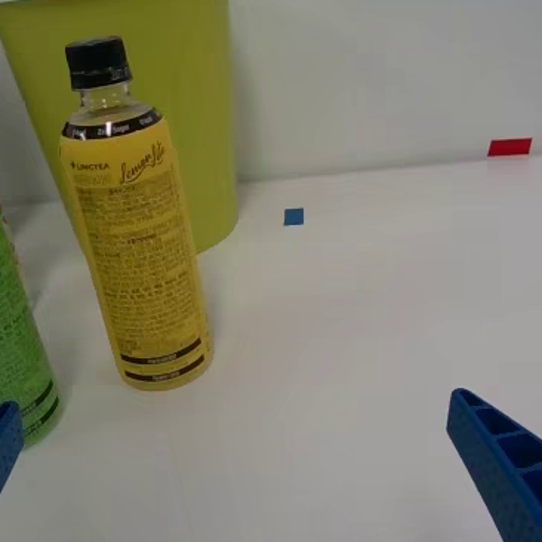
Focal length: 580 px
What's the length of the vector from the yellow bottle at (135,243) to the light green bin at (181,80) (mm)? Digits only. 183
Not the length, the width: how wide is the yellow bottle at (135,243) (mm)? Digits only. 60
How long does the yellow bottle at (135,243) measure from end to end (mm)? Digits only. 207
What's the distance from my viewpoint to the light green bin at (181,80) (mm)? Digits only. 447
